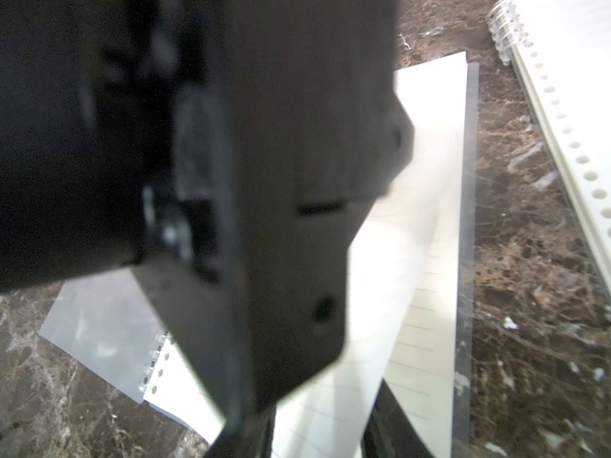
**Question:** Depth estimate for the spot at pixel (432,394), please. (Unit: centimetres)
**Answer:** Approximately 11.8 centimetres.

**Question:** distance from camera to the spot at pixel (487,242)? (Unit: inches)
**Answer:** It's 5.2 inches away.

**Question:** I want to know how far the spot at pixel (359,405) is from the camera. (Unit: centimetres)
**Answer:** It's roughly 12.3 centimetres from the lens.

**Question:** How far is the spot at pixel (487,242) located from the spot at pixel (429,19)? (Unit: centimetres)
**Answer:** Roughly 19.1 centimetres in a straight line.

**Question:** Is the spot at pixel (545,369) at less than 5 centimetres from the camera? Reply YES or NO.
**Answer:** NO

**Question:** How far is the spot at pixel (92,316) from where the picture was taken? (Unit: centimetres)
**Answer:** It's roughly 24.0 centimetres from the lens.

